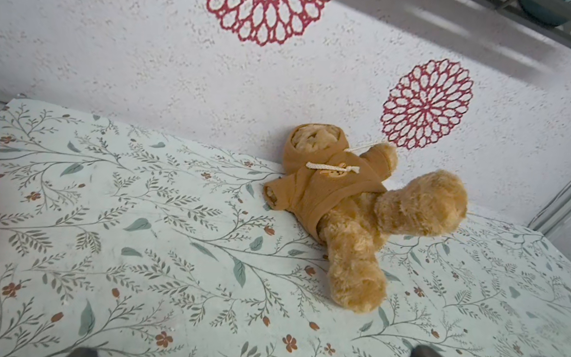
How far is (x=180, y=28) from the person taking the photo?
1.514 ft

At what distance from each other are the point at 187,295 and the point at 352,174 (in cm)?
26.4

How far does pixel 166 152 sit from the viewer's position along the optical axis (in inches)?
19.00

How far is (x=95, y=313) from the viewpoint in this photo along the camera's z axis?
0.277 meters

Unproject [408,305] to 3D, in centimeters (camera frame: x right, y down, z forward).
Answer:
(15.8, 15.5, 44.1)

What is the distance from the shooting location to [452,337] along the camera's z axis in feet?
1.399

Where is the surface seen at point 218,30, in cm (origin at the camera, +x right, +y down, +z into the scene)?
(-10.1, -20.4, 47.5)

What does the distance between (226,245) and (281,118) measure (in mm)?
259

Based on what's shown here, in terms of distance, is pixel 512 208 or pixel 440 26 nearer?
pixel 440 26

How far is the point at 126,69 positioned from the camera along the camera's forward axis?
0.478 meters

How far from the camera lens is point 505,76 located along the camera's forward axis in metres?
0.621

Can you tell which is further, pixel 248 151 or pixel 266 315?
pixel 248 151

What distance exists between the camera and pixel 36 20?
419mm

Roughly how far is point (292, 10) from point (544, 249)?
0.681 metres

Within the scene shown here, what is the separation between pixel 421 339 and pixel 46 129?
1.784ft

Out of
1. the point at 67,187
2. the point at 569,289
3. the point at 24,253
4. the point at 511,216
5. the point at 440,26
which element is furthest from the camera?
the point at 511,216

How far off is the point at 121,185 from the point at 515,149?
0.763m

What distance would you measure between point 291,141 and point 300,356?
0.296m

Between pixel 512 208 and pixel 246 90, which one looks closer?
pixel 246 90

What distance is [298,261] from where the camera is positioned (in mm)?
424

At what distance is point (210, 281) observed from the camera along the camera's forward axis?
34.9 cm

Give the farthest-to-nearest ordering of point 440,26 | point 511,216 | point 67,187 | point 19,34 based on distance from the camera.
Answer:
1. point 511,216
2. point 440,26
3. point 19,34
4. point 67,187

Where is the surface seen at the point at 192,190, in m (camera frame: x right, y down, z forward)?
(-0.132, 0.015, 0.444)
